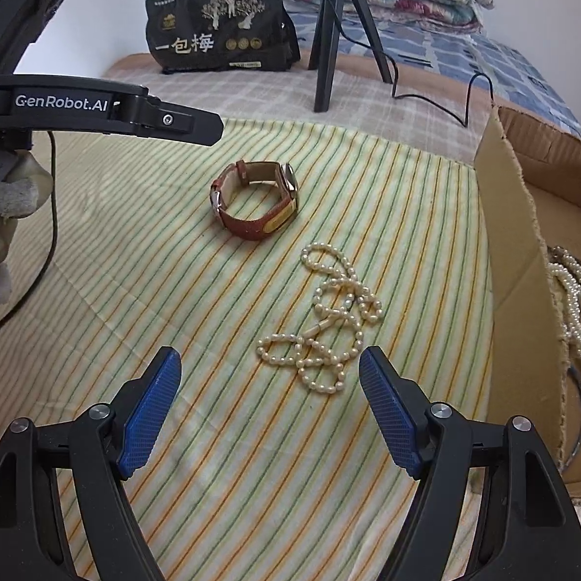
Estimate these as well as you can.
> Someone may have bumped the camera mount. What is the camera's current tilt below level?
about 61 deg
